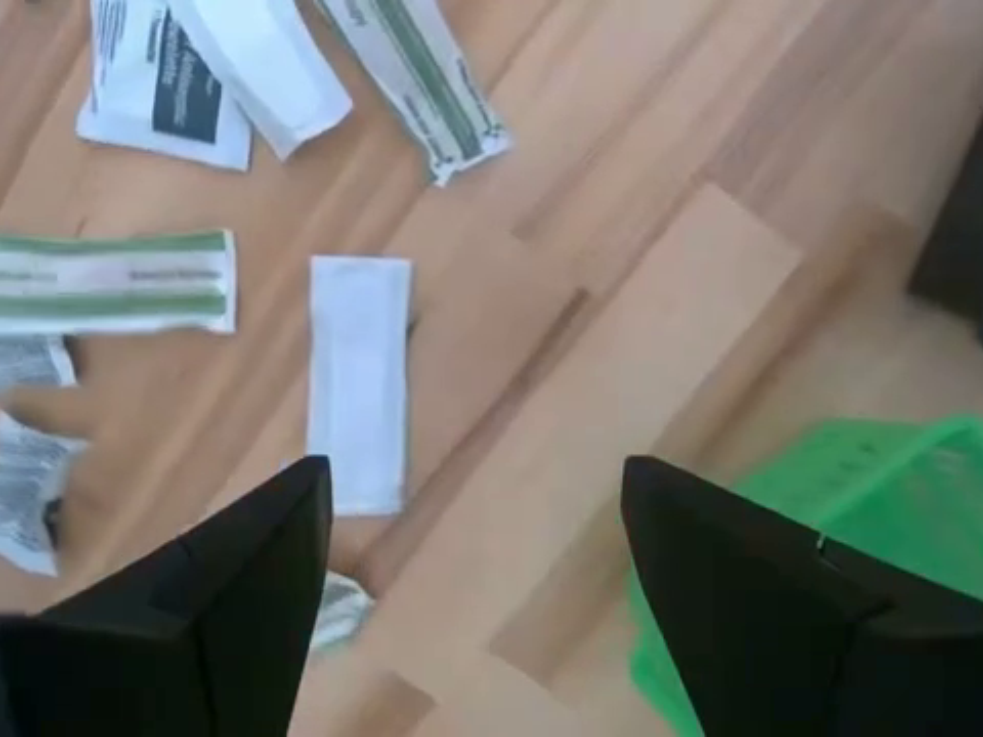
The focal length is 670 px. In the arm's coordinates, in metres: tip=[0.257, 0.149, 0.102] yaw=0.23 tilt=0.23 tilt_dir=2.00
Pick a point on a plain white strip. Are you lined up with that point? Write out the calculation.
Plain white strip: pixel (359, 381)
Going straight down, the gripper lands at: (470, 389)
Error right in the image ≈ -0.037 m
Error up in the image ≈ 0.003 m
Image right, in the arm's axes = (cos(yaw), sin(yaw)) = (cos(0.23), sin(0.23)) = (0.974, 0.228)
Image up, in the arm's axes = (-sin(yaw), cos(yaw)) = (-0.228, 0.974)
Move = error right × image right + error up × image up = -0.037 × (0.974, 0.228) + 0.003 × (-0.228, 0.974) = (-0.037, -0.006) m
Target = tip + move = (0.257, 0.149) + (-0.037, -0.006) = (0.220, 0.143) m
Length of the move = √((-0.037)² + (-0.006)²) = 0.037 m
Lined up (within 0.02 m)? 0.037 ≥ 0.02, so no
